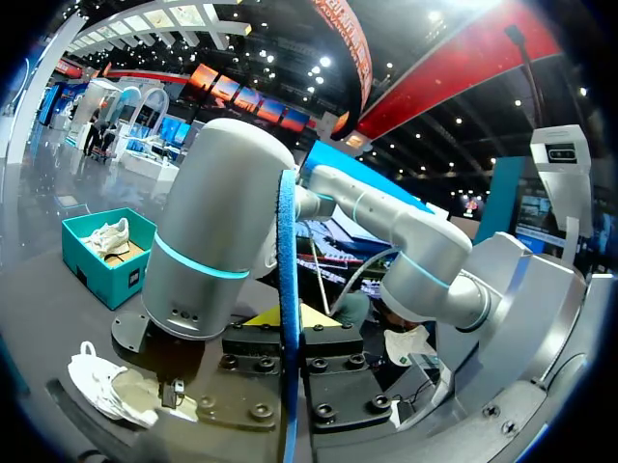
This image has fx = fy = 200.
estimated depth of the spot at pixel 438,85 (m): 2.84
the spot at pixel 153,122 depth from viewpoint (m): 4.22
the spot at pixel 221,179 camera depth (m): 0.13
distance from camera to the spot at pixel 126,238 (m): 0.57
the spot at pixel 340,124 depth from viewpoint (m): 6.14
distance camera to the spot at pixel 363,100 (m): 4.54
